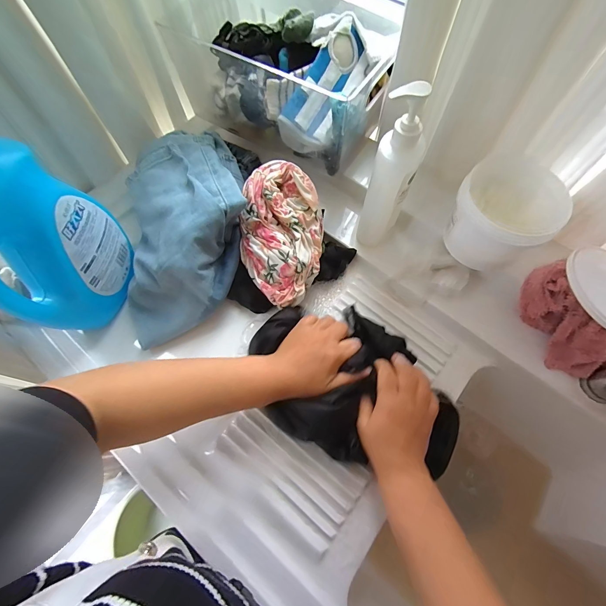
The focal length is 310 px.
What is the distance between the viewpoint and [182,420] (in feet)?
1.098

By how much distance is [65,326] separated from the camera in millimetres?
446

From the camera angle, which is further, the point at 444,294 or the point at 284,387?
the point at 444,294

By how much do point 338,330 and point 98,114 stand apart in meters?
0.513

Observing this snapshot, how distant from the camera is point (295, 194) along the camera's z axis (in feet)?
1.520

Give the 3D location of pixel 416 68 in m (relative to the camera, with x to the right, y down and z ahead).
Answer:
(0.146, -0.302, 0.405)

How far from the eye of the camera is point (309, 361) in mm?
377

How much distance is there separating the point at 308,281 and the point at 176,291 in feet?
0.601

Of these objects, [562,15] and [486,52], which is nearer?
[562,15]

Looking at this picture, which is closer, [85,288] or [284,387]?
[284,387]

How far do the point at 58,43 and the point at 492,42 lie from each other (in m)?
0.548

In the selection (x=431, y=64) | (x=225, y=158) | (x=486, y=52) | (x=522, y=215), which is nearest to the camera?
(x=486, y=52)

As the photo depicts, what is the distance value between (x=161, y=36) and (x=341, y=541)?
739mm

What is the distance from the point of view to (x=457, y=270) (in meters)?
0.468

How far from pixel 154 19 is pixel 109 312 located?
444mm

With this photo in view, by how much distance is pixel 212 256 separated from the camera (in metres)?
0.430

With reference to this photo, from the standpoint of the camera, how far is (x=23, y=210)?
32.4 centimetres

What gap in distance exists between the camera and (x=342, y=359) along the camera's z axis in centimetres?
38.2

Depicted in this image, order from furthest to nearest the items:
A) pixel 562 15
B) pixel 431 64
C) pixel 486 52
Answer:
pixel 431 64 > pixel 486 52 > pixel 562 15

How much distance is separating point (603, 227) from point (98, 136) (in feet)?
2.508

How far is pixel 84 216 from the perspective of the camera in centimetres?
39.3

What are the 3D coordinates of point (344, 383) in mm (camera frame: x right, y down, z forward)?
(51, 98, 383)

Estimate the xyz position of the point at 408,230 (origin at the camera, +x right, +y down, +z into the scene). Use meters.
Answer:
(0.172, -0.117, 0.513)
